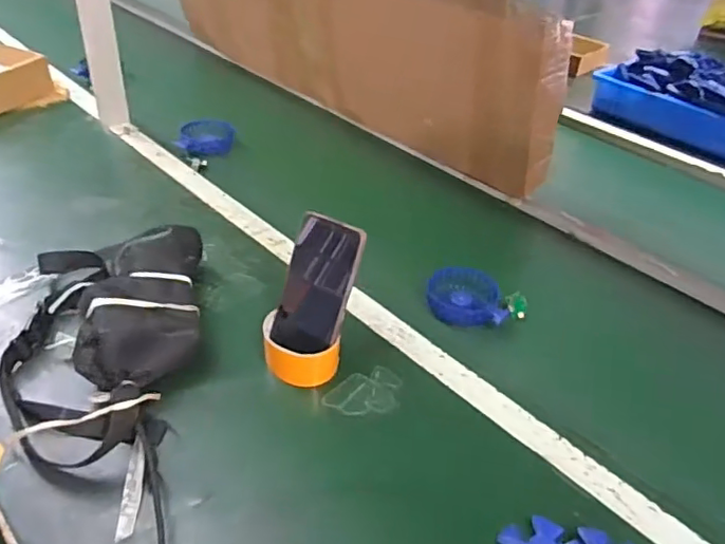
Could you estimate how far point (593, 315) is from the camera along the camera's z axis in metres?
1.061

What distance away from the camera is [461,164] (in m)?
1.038

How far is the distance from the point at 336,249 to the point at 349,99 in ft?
1.974

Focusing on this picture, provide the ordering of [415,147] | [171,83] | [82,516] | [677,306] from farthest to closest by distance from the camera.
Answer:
[171,83], [415,147], [677,306], [82,516]

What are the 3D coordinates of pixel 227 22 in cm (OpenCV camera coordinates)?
(-28.6, -52.9, 129.2)

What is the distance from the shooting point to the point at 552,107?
841 mm

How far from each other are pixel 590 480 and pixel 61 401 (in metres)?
0.530

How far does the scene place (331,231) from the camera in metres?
0.636

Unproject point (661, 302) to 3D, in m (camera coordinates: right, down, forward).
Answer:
(0.471, 0.048, 0.959)

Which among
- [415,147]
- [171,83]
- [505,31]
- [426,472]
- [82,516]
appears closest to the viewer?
[82,516]

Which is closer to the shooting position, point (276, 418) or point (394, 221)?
point (276, 418)

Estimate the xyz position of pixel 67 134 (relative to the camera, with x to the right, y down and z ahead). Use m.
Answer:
(-0.507, -0.236, 1.046)

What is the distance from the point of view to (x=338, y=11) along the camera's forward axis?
1.021 metres

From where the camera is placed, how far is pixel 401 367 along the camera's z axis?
677mm

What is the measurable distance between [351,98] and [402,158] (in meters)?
0.229

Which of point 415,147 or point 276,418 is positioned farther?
point 415,147

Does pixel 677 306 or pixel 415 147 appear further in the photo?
pixel 415 147

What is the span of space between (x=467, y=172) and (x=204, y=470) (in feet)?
2.220

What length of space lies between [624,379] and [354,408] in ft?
2.070

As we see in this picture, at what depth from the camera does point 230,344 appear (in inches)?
27.45

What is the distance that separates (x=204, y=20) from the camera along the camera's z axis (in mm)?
1322

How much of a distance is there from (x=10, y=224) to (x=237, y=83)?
65.3 cm

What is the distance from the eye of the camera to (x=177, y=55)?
4.408 ft
